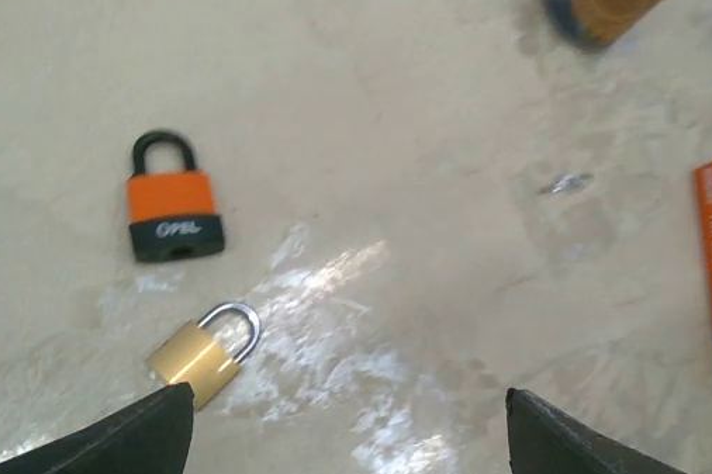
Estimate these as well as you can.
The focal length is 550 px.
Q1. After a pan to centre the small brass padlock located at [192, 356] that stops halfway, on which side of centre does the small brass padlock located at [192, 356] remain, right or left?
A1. left

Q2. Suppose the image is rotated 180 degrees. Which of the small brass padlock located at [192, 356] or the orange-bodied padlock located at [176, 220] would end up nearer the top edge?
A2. the small brass padlock

